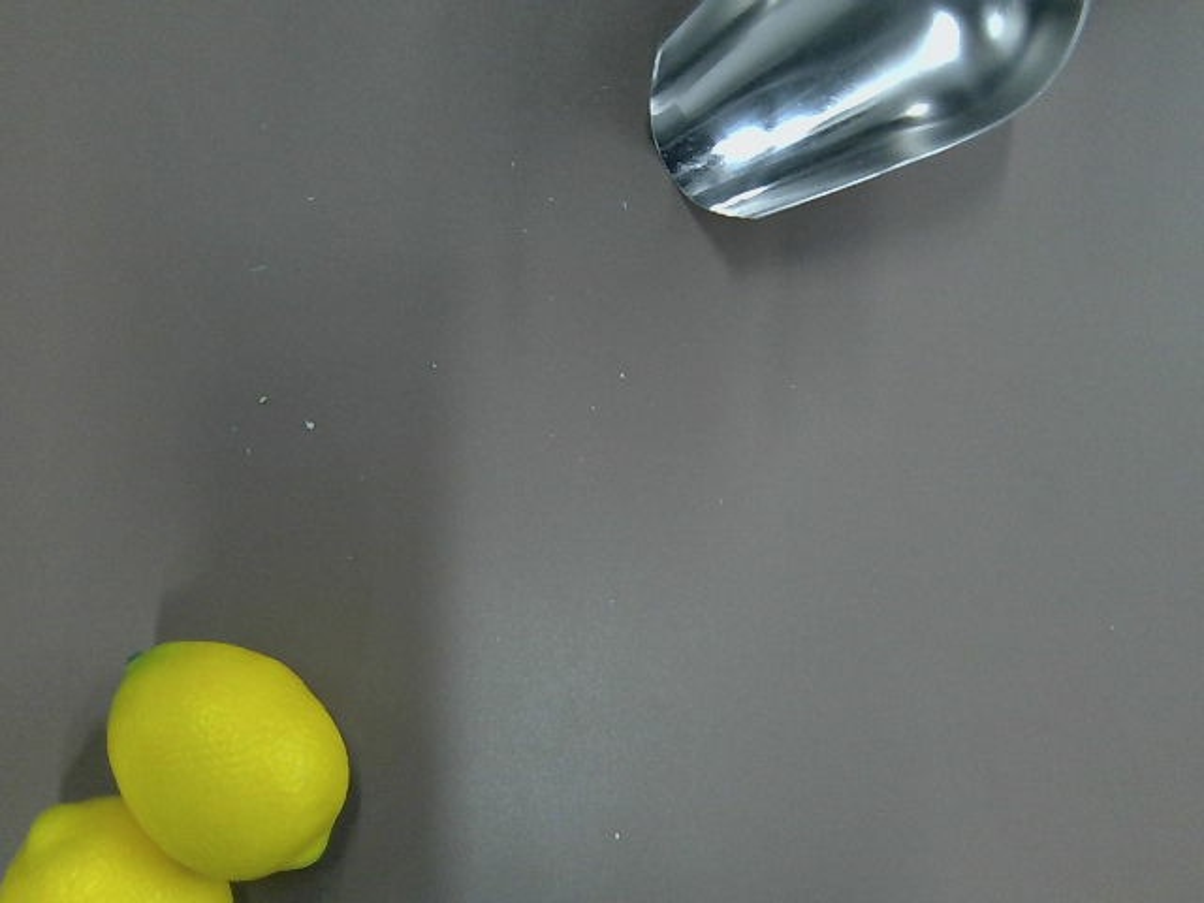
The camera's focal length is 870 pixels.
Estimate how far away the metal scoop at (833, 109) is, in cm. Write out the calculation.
Physical span ≈ 12.4 cm
Edges: (651, 109), (1018, 109)
Span in the image = 1018 - 651 = 367 px
Depth = focal length × physical span / span in the image = 870 × 12.4 / 367 = 29.4 cm
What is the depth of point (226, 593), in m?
0.33
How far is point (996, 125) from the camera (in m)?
0.29
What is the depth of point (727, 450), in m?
0.33
